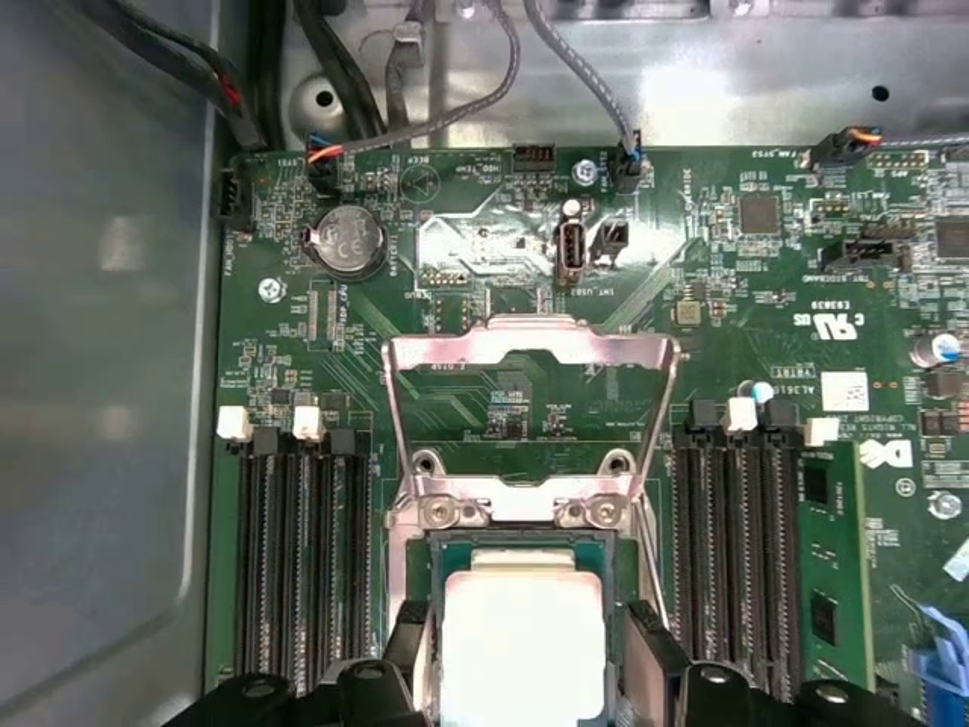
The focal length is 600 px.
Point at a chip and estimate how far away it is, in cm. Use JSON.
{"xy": [759, 208], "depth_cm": 17.9}
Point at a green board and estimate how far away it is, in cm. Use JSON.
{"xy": [718, 271], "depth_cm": 17.8}
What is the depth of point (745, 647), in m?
0.164
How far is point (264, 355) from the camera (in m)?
0.178
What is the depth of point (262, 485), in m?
0.171
